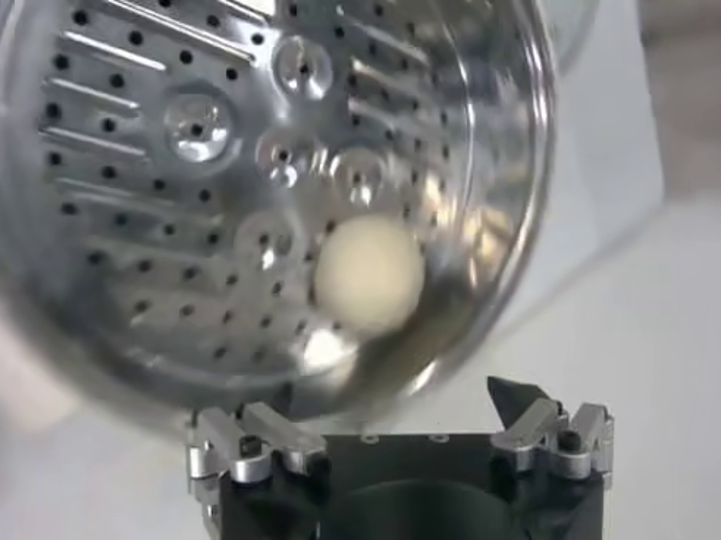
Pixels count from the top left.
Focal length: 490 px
For this photo, is the spot at pixel (210,159) or the spot at pixel (19,82) closer to the camera? The spot at pixel (19,82).
the camera and the spot at pixel (238,28) less than 200mm apart? (yes/no) No.
How far does the camera sit from the spot at pixel (533,285)? No need to be exact. 569mm.
The spot at pixel (94,192) is how far from the camera? No need to be exact. 263mm.
How far back from the lens is the spot at pixel (523,104)? No need to be exact. 303mm.
Could you estimate how far the spot at pixel (651,436) is from the camera? No need to be exact. 415mm.
